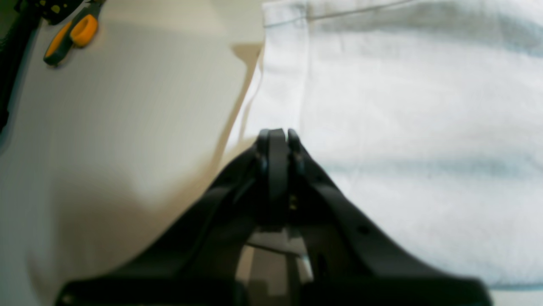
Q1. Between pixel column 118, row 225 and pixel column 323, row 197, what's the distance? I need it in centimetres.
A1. 15.7 cm.

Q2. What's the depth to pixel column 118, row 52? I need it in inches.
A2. 10.1 in.

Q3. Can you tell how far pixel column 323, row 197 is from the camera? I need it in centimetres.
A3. 7.4 cm.

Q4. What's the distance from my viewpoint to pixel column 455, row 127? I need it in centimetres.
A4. 12.1 cm.

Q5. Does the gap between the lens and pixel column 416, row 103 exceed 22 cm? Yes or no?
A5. No.

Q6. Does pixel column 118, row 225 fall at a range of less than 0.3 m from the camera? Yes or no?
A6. Yes.

